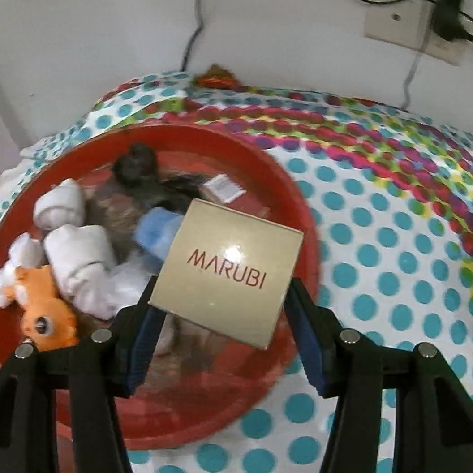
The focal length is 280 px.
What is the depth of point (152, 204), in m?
0.245
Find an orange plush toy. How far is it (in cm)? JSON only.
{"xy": [44, 302], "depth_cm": 17.4}
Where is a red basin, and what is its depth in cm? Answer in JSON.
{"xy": [274, 167], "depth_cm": 25.3}
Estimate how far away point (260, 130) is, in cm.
35.0
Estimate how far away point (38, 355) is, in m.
0.060
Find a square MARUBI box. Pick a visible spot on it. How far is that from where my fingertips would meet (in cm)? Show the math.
Where the fingertips would meet: at (224, 279), depth ≈ 13.1 cm
Square MARUBI box: at (230, 273), depth ≈ 9.0 cm
Ahead = object depth - fingertip depth = 9.0 - 13.1 = -4.1 cm
Right of the fingertips ≈ 0.2 cm
Down from the fingertips ≈ -1.3 cm
Total distance = √(ahead² + right² + down²) = √((-4.1)² + 0.2² + (-1.3)²) = 4.3 cm
